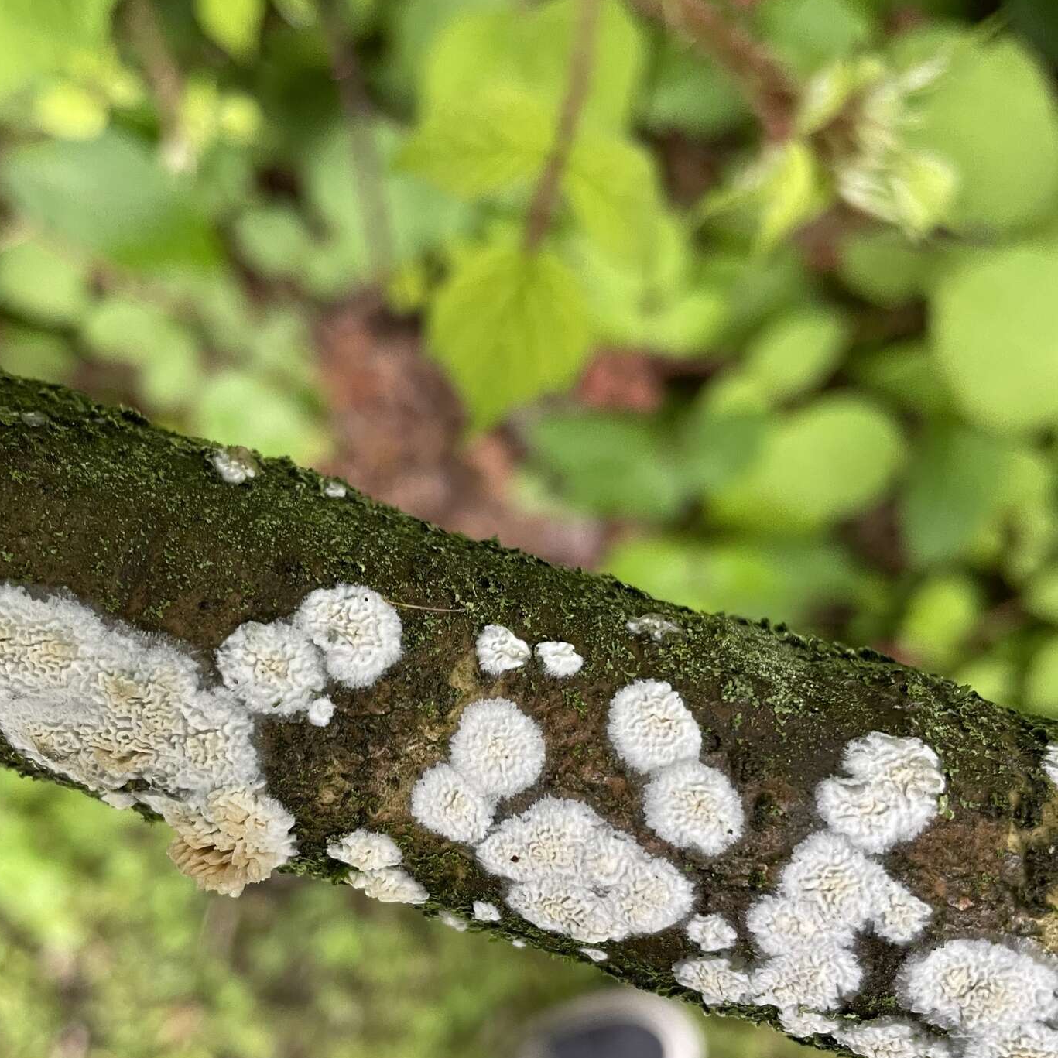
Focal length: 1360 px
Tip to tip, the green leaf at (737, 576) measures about 4.7 inches.
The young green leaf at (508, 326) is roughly 2.2 inches across.
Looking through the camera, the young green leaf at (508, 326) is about 18.3 inches away.
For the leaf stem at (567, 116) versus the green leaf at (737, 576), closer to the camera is the leaf stem.
